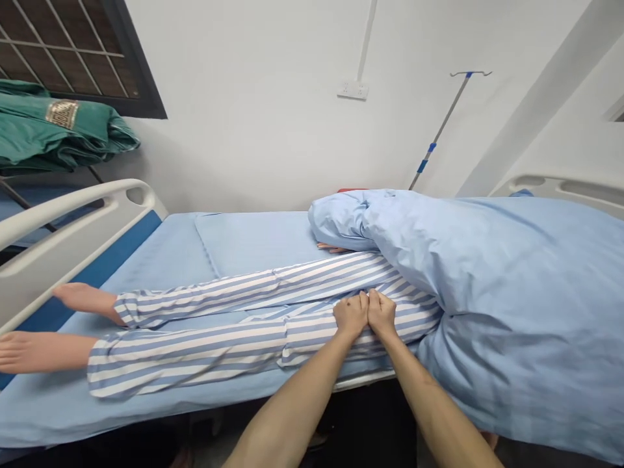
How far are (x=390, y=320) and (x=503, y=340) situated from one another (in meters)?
0.174

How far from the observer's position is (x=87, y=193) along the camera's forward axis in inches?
23.98

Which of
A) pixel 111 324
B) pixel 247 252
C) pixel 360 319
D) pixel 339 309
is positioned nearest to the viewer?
pixel 360 319

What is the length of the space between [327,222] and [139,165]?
1.396 metres

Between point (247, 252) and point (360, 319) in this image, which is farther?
point (247, 252)

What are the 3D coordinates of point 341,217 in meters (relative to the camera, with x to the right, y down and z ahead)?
(0.103, -0.072, 0.677)

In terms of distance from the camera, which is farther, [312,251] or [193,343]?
[312,251]

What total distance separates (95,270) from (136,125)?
1.252m

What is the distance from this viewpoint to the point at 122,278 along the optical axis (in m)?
0.638

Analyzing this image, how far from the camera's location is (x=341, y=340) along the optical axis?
35.8 centimetres

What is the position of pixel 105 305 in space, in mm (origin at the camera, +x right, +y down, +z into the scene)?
(-455, 209, 473)

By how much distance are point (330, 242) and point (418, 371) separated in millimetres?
546

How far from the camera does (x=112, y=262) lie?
661 millimetres

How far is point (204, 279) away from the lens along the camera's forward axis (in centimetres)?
65.0

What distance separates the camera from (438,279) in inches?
16.04

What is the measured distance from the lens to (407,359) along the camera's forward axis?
13.44 inches

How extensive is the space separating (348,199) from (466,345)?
60.5cm

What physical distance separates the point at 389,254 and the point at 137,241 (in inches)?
34.99

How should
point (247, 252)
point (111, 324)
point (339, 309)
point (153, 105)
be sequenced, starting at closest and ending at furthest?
point (339, 309)
point (111, 324)
point (247, 252)
point (153, 105)

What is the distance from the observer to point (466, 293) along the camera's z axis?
34.7cm

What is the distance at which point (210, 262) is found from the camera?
2.369ft

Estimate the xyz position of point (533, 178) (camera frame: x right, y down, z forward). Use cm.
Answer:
(136.0, -44.5, 116.7)

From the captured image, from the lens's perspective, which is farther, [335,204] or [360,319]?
[335,204]
